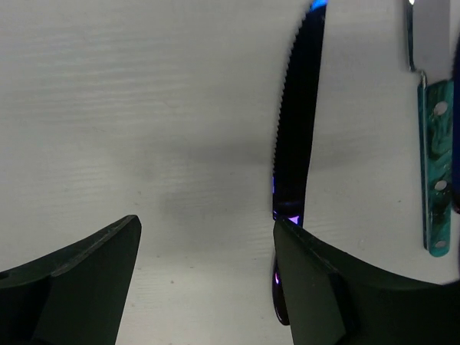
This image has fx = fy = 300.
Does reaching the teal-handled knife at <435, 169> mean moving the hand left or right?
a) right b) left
a

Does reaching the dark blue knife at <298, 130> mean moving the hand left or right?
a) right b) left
a

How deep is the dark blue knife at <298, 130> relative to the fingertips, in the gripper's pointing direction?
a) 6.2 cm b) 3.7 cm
b

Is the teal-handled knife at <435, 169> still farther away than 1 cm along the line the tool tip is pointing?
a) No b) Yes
b

